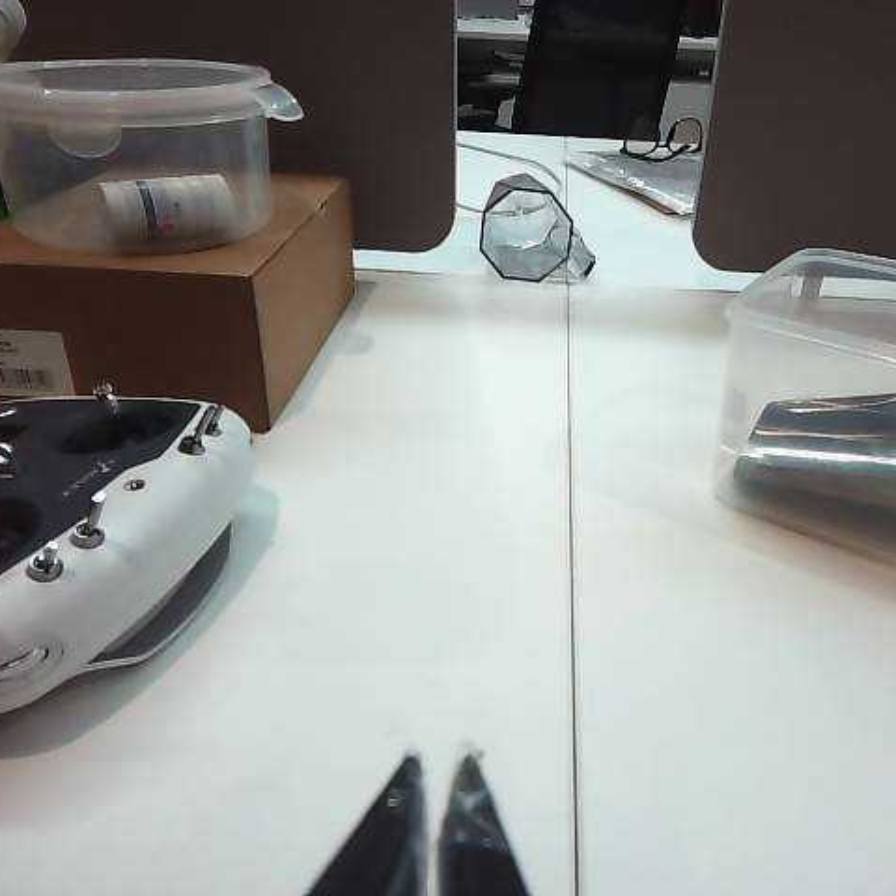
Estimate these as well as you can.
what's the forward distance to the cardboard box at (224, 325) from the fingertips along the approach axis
roughly 36.2 centimetres
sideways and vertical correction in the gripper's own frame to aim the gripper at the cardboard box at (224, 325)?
left: 15.4 centimetres and down: 8.2 centimetres
